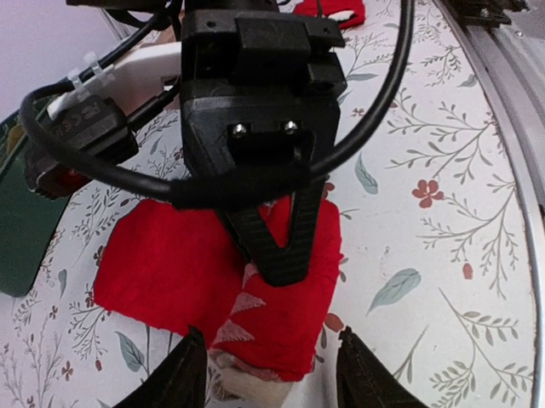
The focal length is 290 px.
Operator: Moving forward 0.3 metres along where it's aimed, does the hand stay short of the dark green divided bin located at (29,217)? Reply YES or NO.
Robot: NO
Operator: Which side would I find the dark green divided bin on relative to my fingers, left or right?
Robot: left
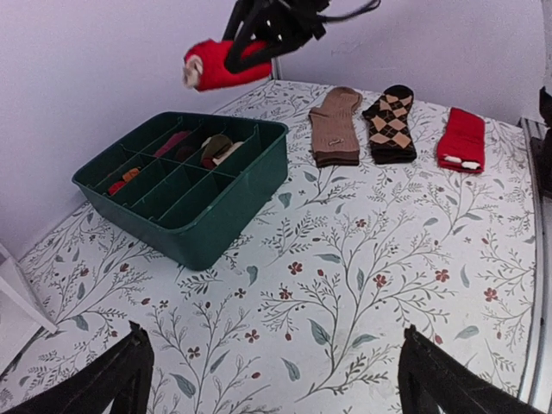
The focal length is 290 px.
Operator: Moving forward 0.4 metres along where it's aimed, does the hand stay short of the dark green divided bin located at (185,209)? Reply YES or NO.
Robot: NO
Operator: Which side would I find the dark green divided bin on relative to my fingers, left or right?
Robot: left
